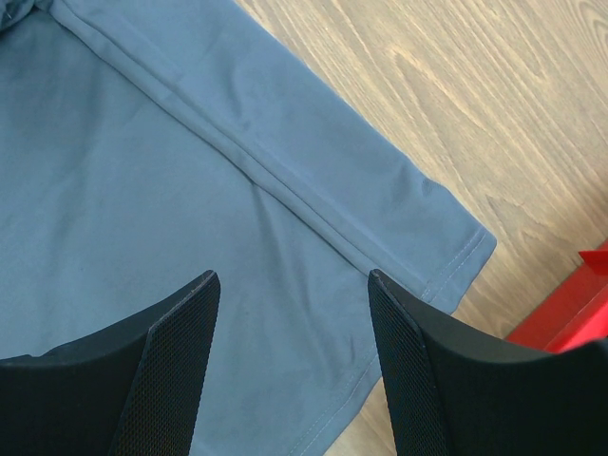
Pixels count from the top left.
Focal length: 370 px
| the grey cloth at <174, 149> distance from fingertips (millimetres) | 163 |
